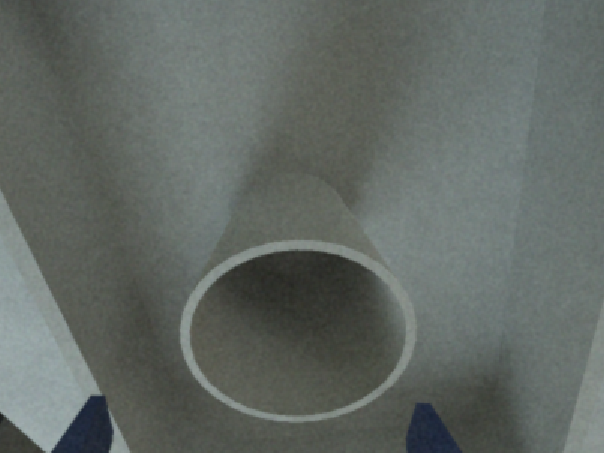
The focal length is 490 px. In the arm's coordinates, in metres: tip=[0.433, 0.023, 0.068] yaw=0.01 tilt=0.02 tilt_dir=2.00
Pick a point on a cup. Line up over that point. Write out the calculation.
Cup: at (296, 308)
Where the gripper would land: (265, 227)
Gap right in the picture ≈ 0.015 m
Gap up in the picture ≈ -0.026 m
Picture right, in the arm's axes = (cos(yaw), sin(yaw)) = (cos(0.01), sin(0.01)) = (1.000, 0.010)
Picture up, in the arm's axes = (-sin(yaw), cos(yaw)) = (-0.010, 1.000)
Move = gap right · picture right + gap up · picture up = 0.015 · (1.000, 0.010) + (-0.026) · (-0.010, 1.000) = (0.015, -0.026) m
Goal = tip + move = (0.433, 0.023) + (0.015, -0.026) = (0.448, -0.003) m
Length of the move = √(0.015² + (-0.026)²) = 0.030 m
Lined up before moving (within 0.02 m)? 0.030 ≥ 0.02, so no
